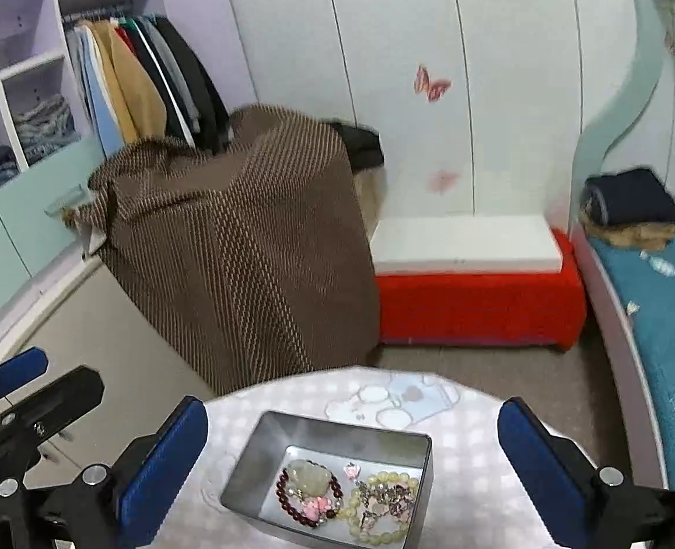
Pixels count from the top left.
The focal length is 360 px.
the surface at (445, 145) z-depth:
1151 mm
distance camera to the surface at (198, 80):
1029 mm
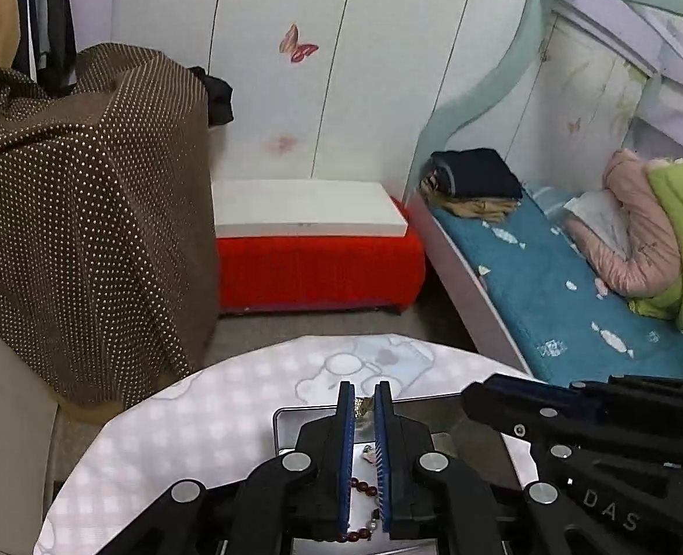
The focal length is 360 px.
the surface at (469, 341) z-depth:
1279 mm
distance camera to the surface at (346, 85):
1074 mm
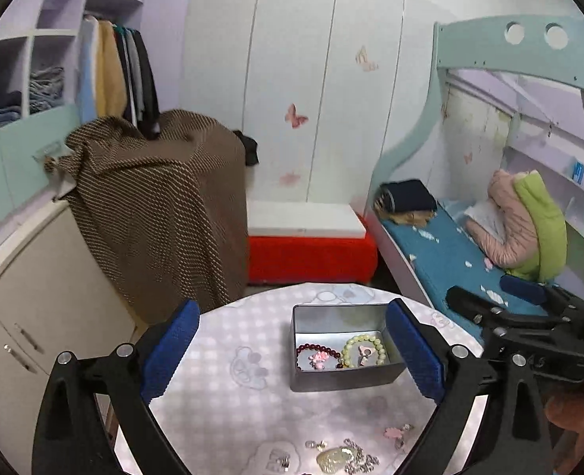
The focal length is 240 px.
the surface at (208, 118) z-depth:
857 mm
distance camera to the surface at (272, 82):
1045 mm
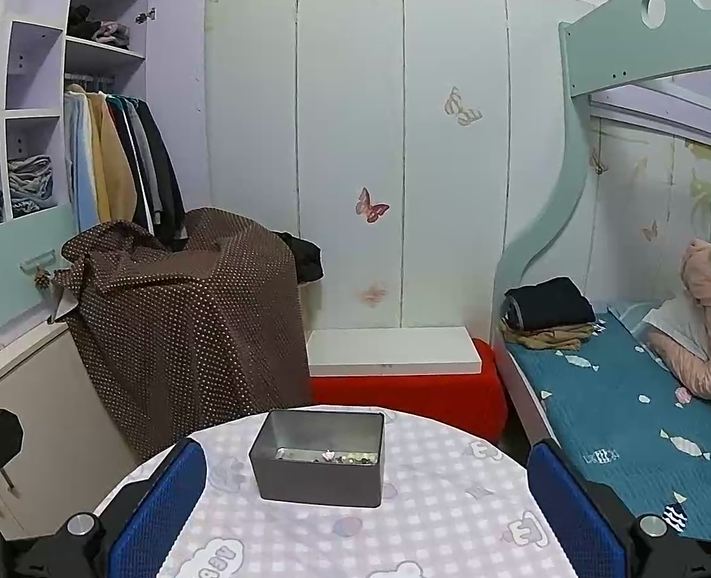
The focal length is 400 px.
the surface at (74, 450) z-depth:
784 mm
distance camera to the surface at (114, 416):
961 mm
